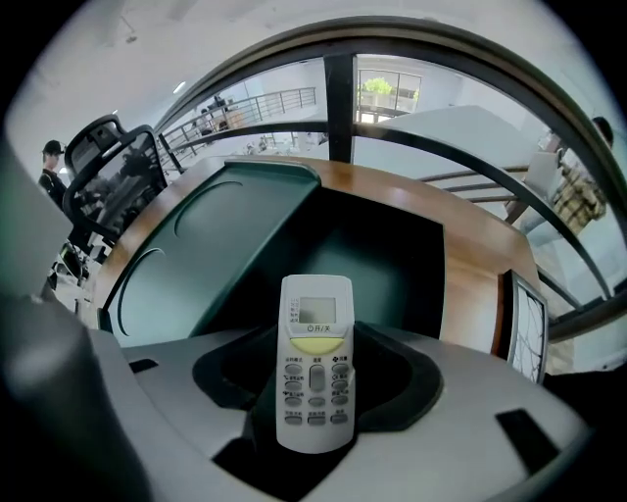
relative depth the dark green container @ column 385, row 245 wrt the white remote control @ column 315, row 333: 6.0 cm
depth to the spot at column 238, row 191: 12.8 cm
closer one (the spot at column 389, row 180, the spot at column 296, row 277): The spot at column 296, row 277
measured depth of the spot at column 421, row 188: 21.0 cm
